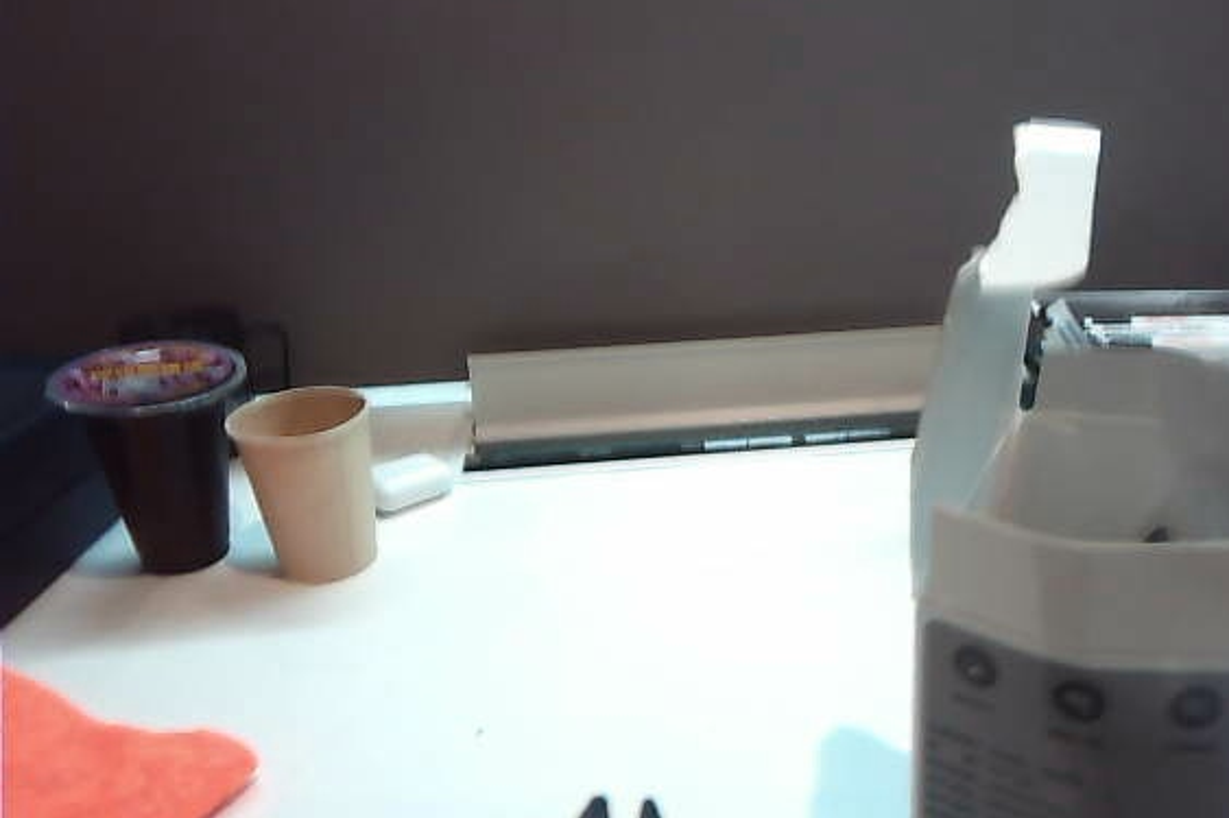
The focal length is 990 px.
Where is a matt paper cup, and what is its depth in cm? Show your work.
Position in the image: (306, 485)
Edge pixels: (295, 388), (310, 584)
Size in the image = sqrt((310 - 295)^2 + (584 - 388)^2) = 197 px
Actual size ≈ 11.4 cm
Depth = focal length * actual size / size in the image = 990 * 11.4 / 197 = 57.3 cm
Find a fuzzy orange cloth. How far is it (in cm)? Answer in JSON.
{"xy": [101, 799], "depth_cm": 38.9}
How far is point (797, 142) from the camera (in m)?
0.757
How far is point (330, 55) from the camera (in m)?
0.697
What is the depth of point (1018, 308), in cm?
19.6
